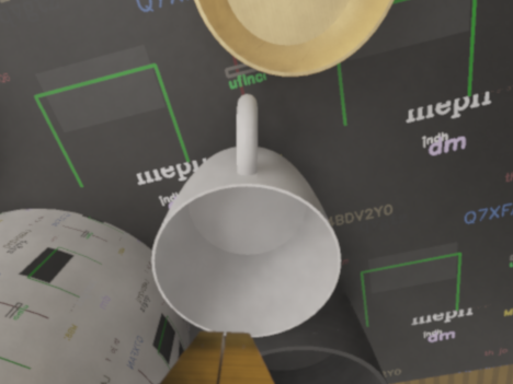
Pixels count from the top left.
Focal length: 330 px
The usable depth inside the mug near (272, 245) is 7.7 centimetres.
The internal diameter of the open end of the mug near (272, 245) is 9.6 centimetres.
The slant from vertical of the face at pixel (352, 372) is 3 deg.
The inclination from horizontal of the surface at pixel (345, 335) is 88 deg.
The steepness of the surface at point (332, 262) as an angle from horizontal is 89 deg.
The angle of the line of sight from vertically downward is 24 deg.
